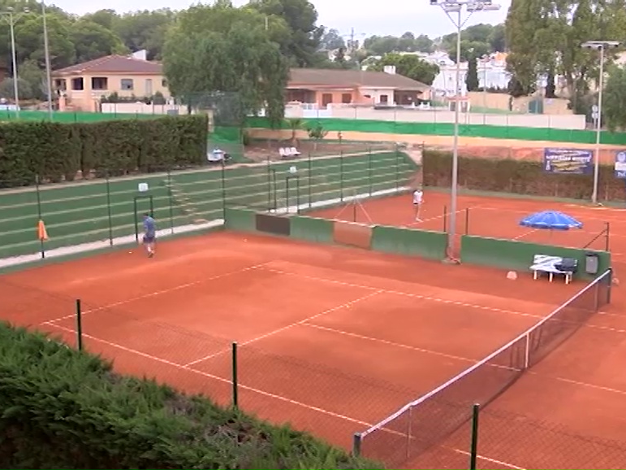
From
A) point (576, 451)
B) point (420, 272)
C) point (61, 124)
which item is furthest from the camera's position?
point (61, 124)

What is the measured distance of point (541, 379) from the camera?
1612cm

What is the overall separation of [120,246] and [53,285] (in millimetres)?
5470

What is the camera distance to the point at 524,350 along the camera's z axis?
1645 centimetres

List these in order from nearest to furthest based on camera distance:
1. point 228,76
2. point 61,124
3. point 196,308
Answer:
point 196,308, point 61,124, point 228,76

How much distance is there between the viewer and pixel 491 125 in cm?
6112

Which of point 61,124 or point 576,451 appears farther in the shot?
point 61,124

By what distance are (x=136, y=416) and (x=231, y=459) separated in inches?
53.1

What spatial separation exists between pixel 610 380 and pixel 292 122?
43039mm

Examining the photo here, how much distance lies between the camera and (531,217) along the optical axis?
28.5 meters

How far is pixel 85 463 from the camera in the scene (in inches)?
360

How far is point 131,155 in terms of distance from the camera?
39.6m

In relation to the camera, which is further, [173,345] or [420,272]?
[420,272]

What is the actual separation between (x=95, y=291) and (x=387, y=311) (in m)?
8.52

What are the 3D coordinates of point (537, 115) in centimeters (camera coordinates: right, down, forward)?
(1818, -966, 6563)

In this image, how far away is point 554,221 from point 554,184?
712 inches

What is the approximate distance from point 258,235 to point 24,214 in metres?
8.86

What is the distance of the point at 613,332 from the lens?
19.5 metres

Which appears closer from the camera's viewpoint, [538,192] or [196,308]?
[196,308]

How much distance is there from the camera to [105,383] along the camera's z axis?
9.66 meters

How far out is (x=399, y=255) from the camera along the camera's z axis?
29.3 metres

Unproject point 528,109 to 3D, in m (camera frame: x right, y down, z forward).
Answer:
(21.06, -12.24, 78.93)

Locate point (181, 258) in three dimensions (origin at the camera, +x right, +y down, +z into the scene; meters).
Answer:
(-4.57, 0.81, 28.81)
